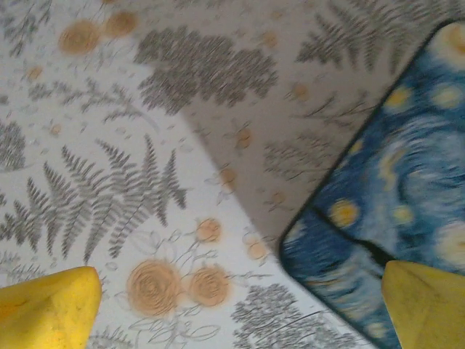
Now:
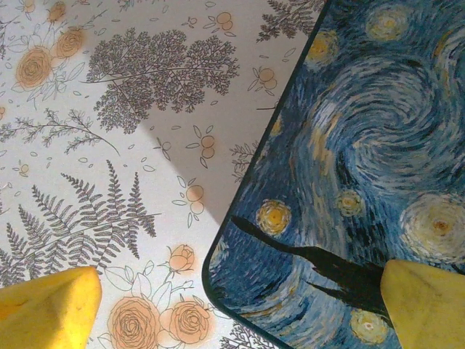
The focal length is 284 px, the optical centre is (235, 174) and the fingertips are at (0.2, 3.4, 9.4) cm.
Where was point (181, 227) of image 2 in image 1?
[210, 203]
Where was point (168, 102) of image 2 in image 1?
[211, 95]
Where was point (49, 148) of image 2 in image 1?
[86, 115]
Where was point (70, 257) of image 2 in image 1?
[95, 218]
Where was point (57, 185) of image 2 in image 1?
[89, 149]
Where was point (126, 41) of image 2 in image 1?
[176, 35]
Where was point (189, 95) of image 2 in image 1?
[231, 93]
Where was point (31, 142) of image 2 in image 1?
[67, 106]
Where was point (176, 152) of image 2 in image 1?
[213, 138]
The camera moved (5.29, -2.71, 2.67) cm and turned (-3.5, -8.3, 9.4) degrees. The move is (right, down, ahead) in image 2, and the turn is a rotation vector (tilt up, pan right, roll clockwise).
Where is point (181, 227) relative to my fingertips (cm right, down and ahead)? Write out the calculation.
Match in image 1: (210, 203)
Lens distortion: small
Without the rotation = (210, 203) rotated by (3.5, 8.3, -9.4) degrees = (255, 186)
Parallax in x = 255 - 181 = 74 px
Pixels from centre = 255 - 235 = 20 px
Depth = (focal length * move right - pixels from centre * move ahead) / parallax = (284 * 5.29 - 20 * 2.67) / 74 = (1502.36 - 53.4) / 74 = 1448.96 / 74 = 19.6 cm
Right of the camera = (x - centre x) * depth / focal length = (181 - 235) * 19.6 / 284 = -3.7 cm
Down from the camera = (y - centre y) * depth / focal length = (227 - 174) * 19.6 / 284 = 3.7 cm
From the fingertips = (right, down, depth) - fingertips = (-3.7, 3.7, 19.6) - (0.2, 3.4, 9.4) = (-3.9, 0.3, 10.2) cm
Is that point where the fingertips would close? no
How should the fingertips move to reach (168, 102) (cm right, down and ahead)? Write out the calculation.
Match in image 1: (211, 95)
Lens distortion: small
Without the rotation = (211, 95) rotated by (3.5, 8.3, -9.4) degrees = (238, 78)
Parallax in x = 238 - 168 = 70 px
Pixels from centre = 238 - 235 = 3 px
Depth = (focal length * move right - pixels from centre * move ahead) / parallax = (284 * 5.29 - 3 * 2.67) / 70 = (1502.36 - 8.01) / 70 = 1494.35 / 70 = 21.3 cm
Right of the camera = (x - centre x) * depth / focal length = (168 - 235) * 21.3 / 284 = -5.0 cm
Down from the camera = (y - centre y) * depth / focal length = (102 - 174) * 21.3 / 284 = -5.4 cm
From the fingertips = (right, down, depth) - fingertips = (-5.0, -5.4, 21.3) - (0.2, 3.4, 9.4) = (-5.2, -8.8, 11.9) cm
Is that point where the fingertips would close? no
